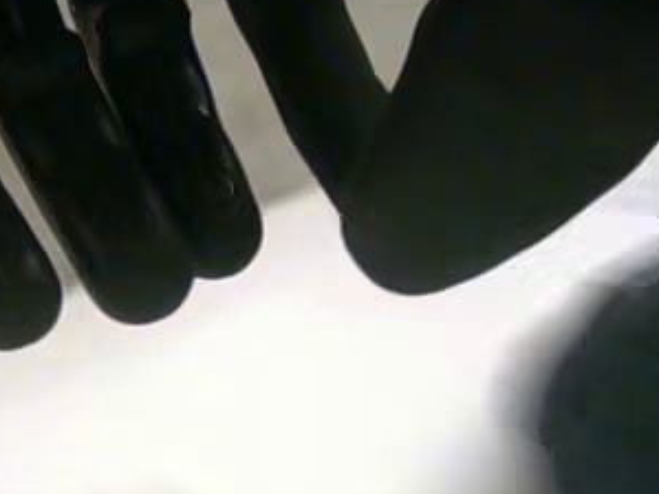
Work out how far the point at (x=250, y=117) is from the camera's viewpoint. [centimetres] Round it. About 67 cm.
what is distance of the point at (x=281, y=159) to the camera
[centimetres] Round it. About 69 cm.
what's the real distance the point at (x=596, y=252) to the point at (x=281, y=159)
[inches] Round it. About 12 in.
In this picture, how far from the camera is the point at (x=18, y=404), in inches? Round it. About 18 in.
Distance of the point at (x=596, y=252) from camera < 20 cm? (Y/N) N.
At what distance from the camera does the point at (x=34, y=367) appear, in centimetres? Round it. About 49 cm.
